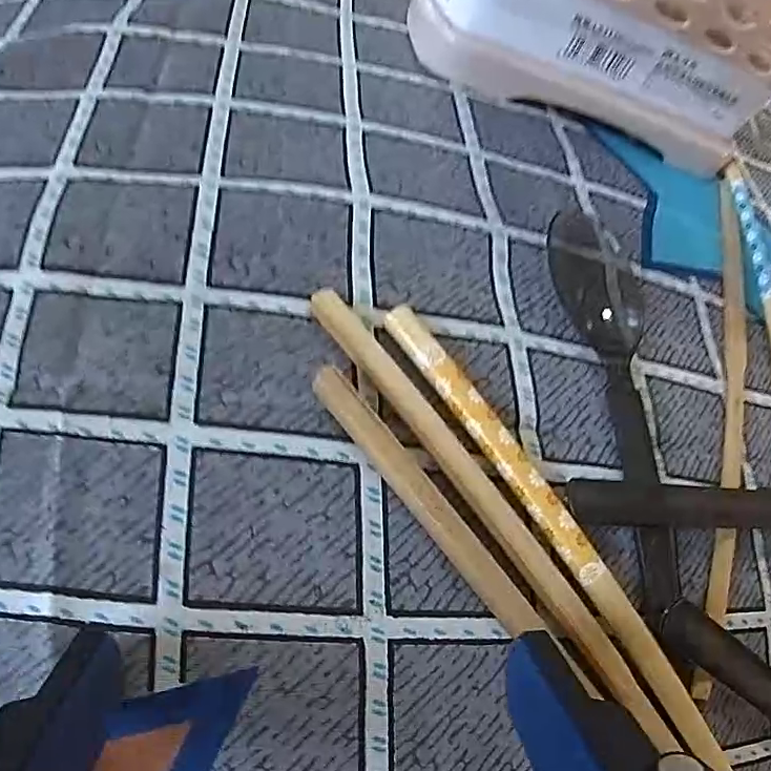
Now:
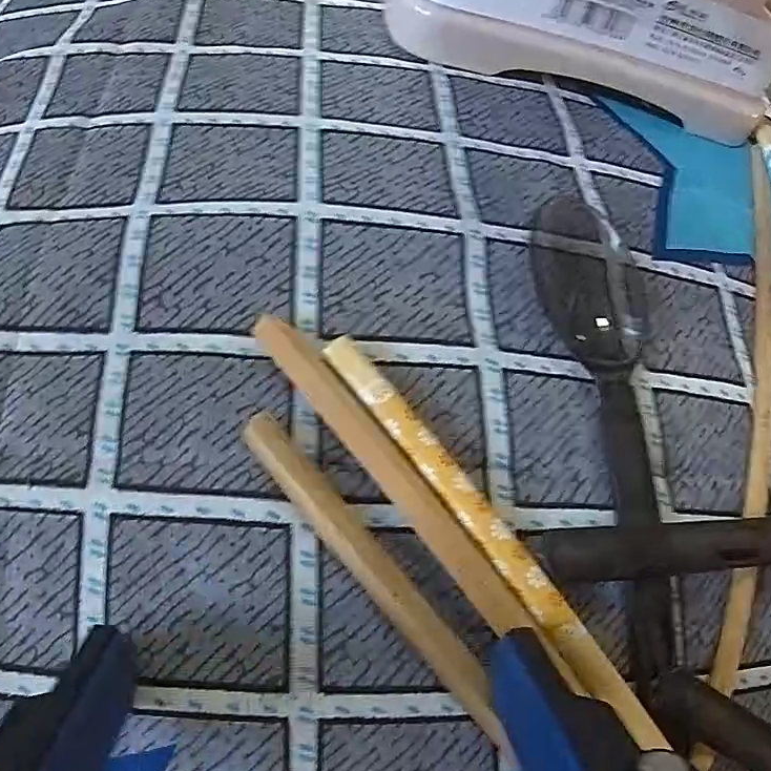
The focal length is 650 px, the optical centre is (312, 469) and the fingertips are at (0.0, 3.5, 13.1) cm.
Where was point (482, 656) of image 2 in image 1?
[522, 589]
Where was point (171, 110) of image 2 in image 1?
[228, 97]
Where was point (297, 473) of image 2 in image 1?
[362, 420]
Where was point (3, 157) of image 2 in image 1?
[66, 118]
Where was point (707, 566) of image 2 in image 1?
[695, 525]
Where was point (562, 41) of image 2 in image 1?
[569, 76]
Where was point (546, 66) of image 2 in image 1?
[551, 97]
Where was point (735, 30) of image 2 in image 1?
[719, 79]
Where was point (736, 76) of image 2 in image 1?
[714, 119]
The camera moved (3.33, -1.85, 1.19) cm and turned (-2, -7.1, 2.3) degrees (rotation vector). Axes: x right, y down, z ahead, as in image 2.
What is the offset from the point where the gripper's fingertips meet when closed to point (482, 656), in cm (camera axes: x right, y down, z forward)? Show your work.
Same point in image 1: (522, 589)
Lens distortion: small
Corrected for the turn = (522, 589) rotated by (2, 7.1, -2.3) degrees = (618, 561)
Parallax in x = 618 − 482 = 136 px
Pixels from centre = 618 − 312 = 306 px
Depth = (focal length × move right − pixels from centre × move ahead) ÷ parallax = (650 × 3.33 − 306 × 1.19) ÷ 136 = (2164.5 − 364.14) ÷ 136 = 1800.36 ÷ 136 = 13.2 cm
Right of the camera ≈ 3.6 cm
Down from the camera ≈ 4.0 cm
Offset = (right, down, depth) − fingertips = (3.6, 4.0, 13.2) − (0.0, 3.5, 13.1) = (3.6, 0.5, 0.1) cm
Between the fingers? maybe
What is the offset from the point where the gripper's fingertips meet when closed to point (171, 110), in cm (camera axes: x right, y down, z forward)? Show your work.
Same point in image 1: (228, 97)
Lens distortion: significant, but it mostly cancels in the depth
Corrected for the turn = (228, 97) rotated by (2, 7.1, -2.3) degrees = (293, 72)
Parallax in x = 293 − 171 = 122 px
Pixels from centre = 293 − 312 = -19 px
Depth = (focal length × move right − pixels from centre × move ahead) ÷ parallax = (650 × 3.33 − (-19) × 1.19) ÷ 122 = (2164.5 − (-22.61)) ÷ 122 = 2187.11 ÷ 122 = 17.9 cm
Right of the camera ≈ -4.5 cm
Down from the camera ≈ -11.3 cm
Offset = (right, down, depth) − fingertips = (-4.5, -11.3, 17.9) − (0.0, 3.5, 13.1) = (-4.5, -14.8, 4.8) cm
Between the fingers? no
